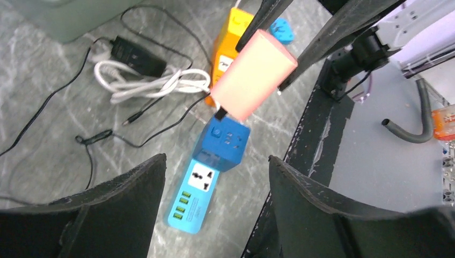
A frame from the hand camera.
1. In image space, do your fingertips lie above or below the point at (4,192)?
above
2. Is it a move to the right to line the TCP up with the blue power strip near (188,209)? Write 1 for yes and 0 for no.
0
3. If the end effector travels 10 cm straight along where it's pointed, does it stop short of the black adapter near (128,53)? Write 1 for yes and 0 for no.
1
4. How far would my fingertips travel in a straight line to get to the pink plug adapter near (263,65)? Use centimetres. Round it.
6
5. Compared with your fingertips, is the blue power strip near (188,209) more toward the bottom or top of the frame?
bottom
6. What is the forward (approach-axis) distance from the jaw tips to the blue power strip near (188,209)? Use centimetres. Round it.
4
